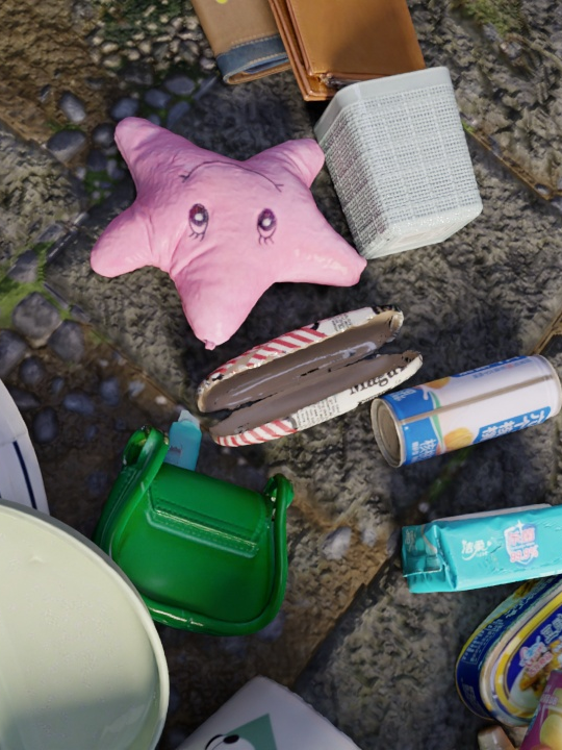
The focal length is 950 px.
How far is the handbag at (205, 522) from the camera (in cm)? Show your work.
Edges: (99, 517), (286, 583)
Physical span ≈ 13.0 cm
Apparent span = sqrt((286 - 99)^2 + (583 - 517)^2) = 198 px
Depth = focal length * physical span / apparent span = 950 * 13.0 / 198 = 62.4 cm
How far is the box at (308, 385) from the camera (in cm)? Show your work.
Edges: (197, 407), (403, 321)
Physical span ≈ 15.9 cm
Apparent span = sqrt((403 - 197)^2 + (407 - 321)^2) = 223 px
Depth = focal length * physical span / apparent span = 950 * 15.9 / 223 = 67.7 cm
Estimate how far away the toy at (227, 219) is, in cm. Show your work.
Edges: (89, 261), (366, 261)
Physical span ≈ 19.6 cm
Apparent span = 366 - 89 = 277 px
Depth = focal length * physical span / apparent span = 950 * 19.6 / 277 = 67.2 cm
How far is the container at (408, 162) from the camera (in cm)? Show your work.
Edges: (376, 78), (419, 248)
Physical span ≈ 13.0 cm
Apparent span = sqrt((419 - 376)^2 + (248 - 78)^2) = 175 px
Depth = focal length * physical span / apparent span = 950 * 13.0 / 175 = 70.6 cm
